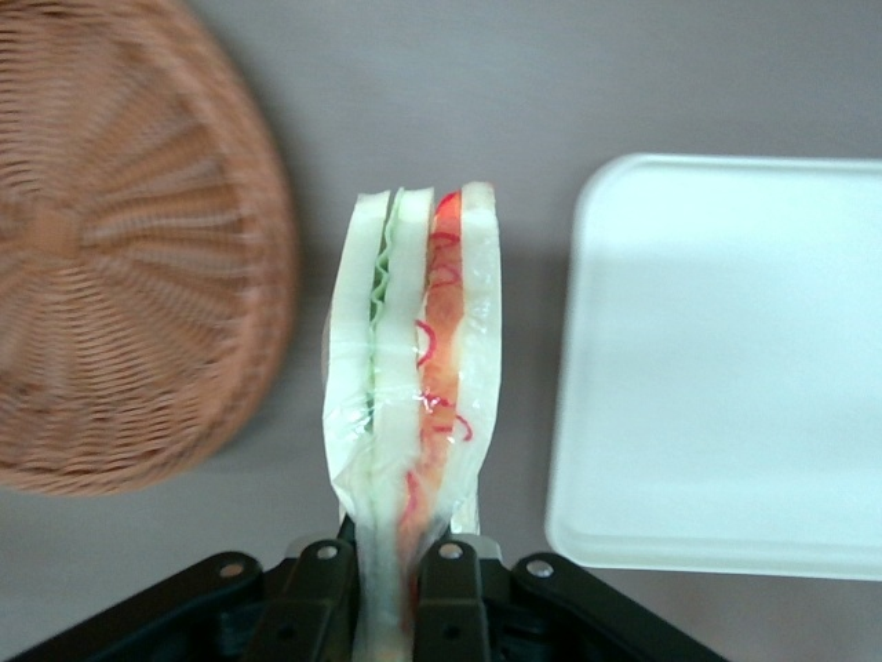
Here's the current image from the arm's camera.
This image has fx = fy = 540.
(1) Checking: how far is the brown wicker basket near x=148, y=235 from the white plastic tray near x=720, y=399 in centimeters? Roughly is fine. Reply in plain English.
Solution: The estimated distance from the white plastic tray near x=720, y=399 to the brown wicker basket near x=148, y=235 is 35 centimetres.
